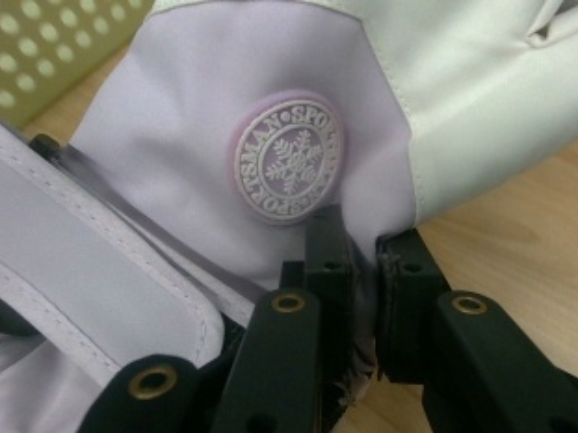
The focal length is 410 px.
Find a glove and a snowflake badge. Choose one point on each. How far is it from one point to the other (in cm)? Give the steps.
Glove: at (279, 108), depth ~ 8.3 cm
Snowflake badge: at (290, 142), depth ~ 8.8 cm
Offset in the image plane ~ 0.6 cm
Depth offset = 8.8 - 8.3 = 0.5 cm
Straight-line distance = sqrt(offset in the image plane**2 + depth offset**2) = sqrt(0.6**2 + 0.5**2) = 0.8 cm
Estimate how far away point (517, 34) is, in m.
0.081
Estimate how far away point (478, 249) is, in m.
0.197
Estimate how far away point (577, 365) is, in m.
0.171
